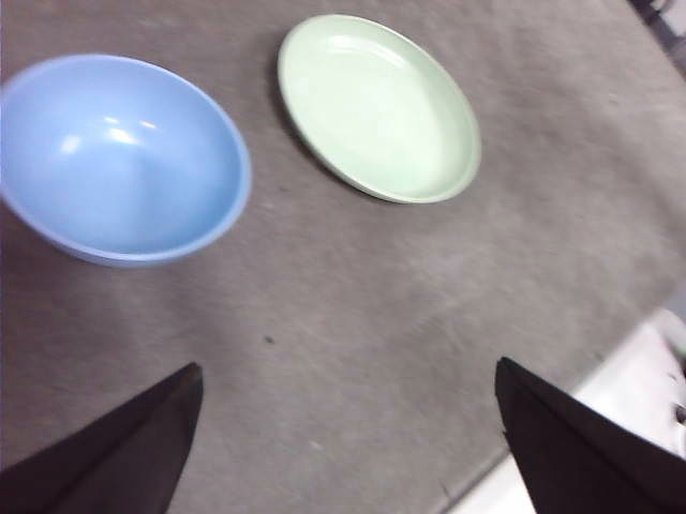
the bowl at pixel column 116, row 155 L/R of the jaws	left
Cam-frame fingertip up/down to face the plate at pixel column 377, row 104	up
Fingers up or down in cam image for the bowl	up
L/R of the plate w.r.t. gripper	right
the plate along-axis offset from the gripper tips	0.381m
